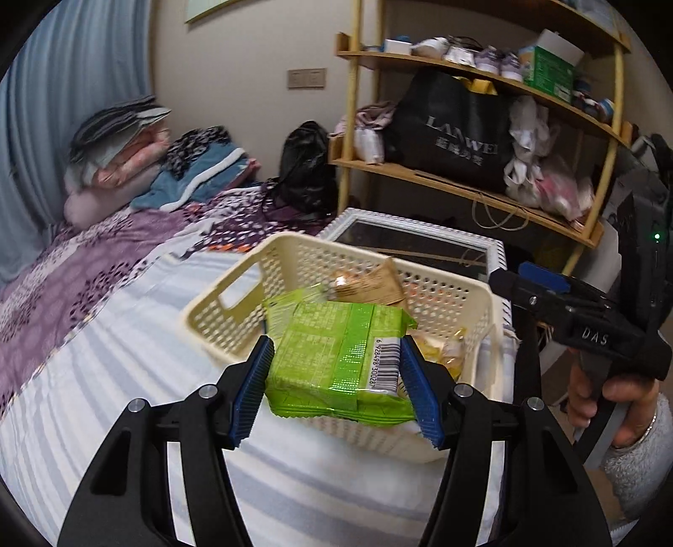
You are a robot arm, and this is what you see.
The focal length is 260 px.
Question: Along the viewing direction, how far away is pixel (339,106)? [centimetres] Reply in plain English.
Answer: Relative to the camera, pixel (339,106) sits at a depth of 82.0 centimetres.

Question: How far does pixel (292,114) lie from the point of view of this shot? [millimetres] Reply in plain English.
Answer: Pixel (292,114) lies at roughly 905 millimetres from the camera.

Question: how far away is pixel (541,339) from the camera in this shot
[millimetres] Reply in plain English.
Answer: Pixel (541,339) is at a depth of 679 millimetres.

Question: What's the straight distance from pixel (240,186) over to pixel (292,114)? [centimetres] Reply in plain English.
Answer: The real-world distance between pixel (240,186) and pixel (292,114) is approximately 40.2 centimetres.

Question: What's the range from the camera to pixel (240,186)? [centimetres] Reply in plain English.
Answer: From where the picture was taken, pixel (240,186) is about 108.4 centimetres away.

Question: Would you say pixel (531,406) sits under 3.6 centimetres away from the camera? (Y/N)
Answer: N

